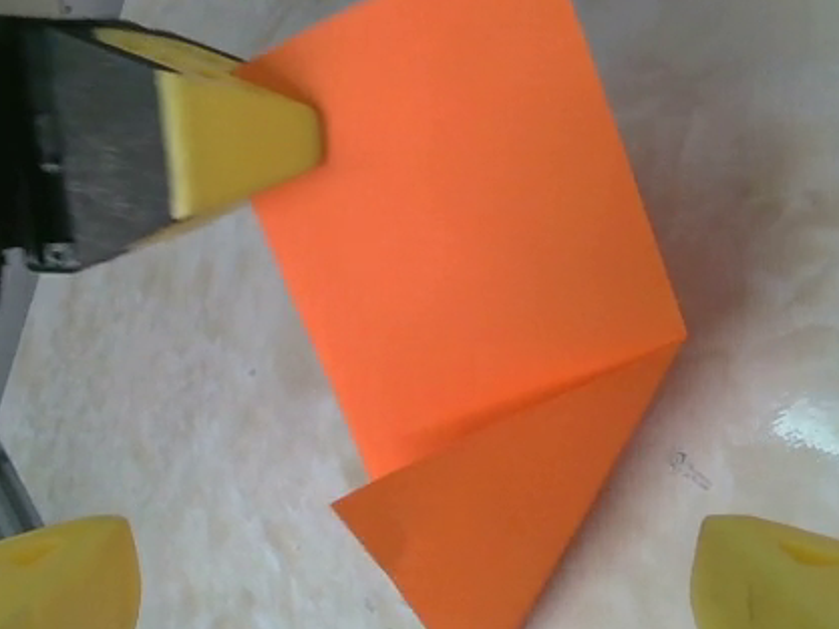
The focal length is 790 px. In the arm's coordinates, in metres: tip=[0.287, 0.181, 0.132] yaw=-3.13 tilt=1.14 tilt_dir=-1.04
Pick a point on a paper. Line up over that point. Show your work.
Paper: pixel (473, 228)
Going straight down, the gripper lands at: (831, 589)
Offset right in the picture ≈ -0.033 m
Offset up in the picture ≈ 0.075 m
Picture right, in the arm's axes = (cos(yaw), sin(yaw)) = (cos(-3.13), sin(-3.13)) = (-1.000, -0.012)
Picture up, in the arm's axes = (-sin(yaw), cos(yaw)) = (0.012, -1.000)
Move = offset right * picture right + offset up * picture up = -0.033 * (-1.000, -0.012) + 0.075 * (0.012, -1.000) = (0.034, -0.075) m
Target = tip + move = (0.287, 0.181) + (0.034, -0.075) = (0.321, 0.106) m
Length of the move = sqrt(0.034^2 + (-0.075)^2) = 0.082 m
Lined up before moving (within 0.02 m)? 0.082 >= 0.02, so no
